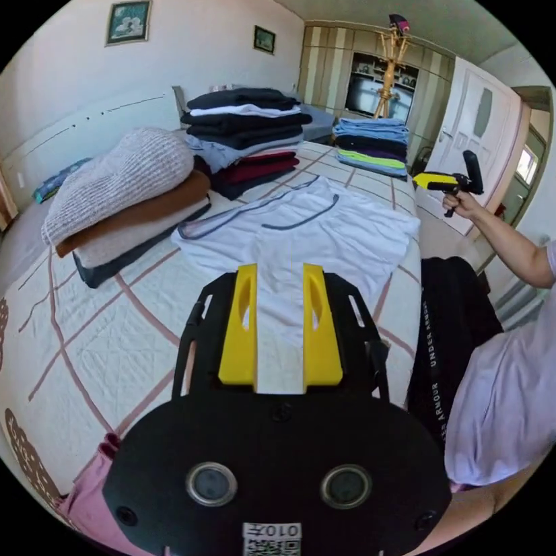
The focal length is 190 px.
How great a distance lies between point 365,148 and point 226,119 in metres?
0.803

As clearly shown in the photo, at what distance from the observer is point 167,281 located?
13.36 inches

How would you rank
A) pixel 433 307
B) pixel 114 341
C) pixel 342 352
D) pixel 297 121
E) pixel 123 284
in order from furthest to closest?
pixel 297 121
pixel 433 307
pixel 123 284
pixel 114 341
pixel 342 352

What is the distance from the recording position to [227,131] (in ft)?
1.256

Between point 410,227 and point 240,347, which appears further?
point 410,227

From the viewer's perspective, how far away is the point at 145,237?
35.5cm

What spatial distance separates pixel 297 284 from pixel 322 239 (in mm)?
155

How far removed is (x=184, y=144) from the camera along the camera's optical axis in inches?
12.44

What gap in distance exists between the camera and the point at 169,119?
134.3 cm

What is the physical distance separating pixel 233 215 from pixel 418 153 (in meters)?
4.030

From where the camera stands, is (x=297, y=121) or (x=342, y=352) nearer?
(x=342, y=352)

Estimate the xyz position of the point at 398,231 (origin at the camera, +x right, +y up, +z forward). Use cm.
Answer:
(36.9, 13.7, 49.9)

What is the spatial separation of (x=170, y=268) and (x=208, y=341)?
0.348 meters

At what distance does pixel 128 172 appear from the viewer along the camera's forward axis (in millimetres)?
253

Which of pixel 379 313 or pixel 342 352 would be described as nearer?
pixel 342 352

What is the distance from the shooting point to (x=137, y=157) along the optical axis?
0.259 meters

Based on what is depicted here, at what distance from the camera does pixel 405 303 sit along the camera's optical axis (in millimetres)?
353

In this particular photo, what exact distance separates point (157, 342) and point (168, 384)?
0.238 ft

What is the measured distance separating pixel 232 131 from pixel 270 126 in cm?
14.1

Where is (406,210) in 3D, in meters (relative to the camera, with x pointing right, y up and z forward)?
(0.533, 0.270, 0.639)

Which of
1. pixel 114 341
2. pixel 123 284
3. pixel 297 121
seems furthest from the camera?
pixel 297 121

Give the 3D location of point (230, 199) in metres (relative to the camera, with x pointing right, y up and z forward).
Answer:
(-0.148, 0.244, 0.547)

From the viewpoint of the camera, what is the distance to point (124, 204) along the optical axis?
0.851 feet
